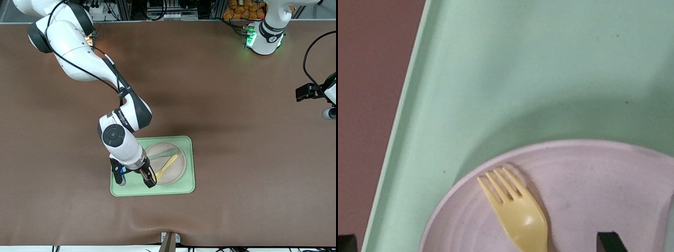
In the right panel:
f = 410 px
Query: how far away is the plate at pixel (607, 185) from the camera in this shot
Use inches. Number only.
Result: 8.7
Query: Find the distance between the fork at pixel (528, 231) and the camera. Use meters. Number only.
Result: 0.234
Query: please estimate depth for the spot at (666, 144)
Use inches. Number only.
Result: 8.3
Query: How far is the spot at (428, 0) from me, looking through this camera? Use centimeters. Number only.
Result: 20.8
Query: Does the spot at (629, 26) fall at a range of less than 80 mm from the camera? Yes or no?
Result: No
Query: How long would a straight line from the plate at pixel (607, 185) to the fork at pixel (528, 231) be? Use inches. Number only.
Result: 2.0
